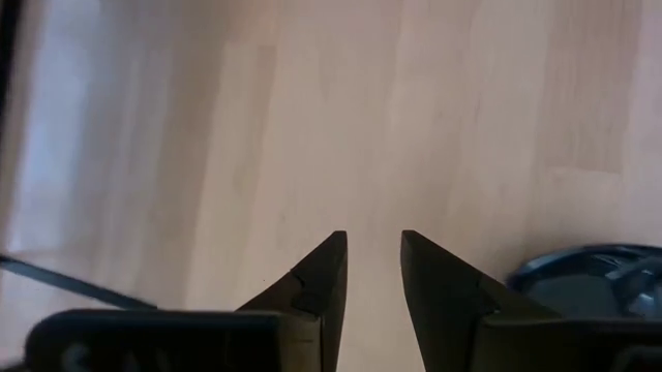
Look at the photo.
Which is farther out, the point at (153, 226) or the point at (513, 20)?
point at (153, 226)

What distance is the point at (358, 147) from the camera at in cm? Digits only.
23.8

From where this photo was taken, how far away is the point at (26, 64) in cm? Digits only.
32.6

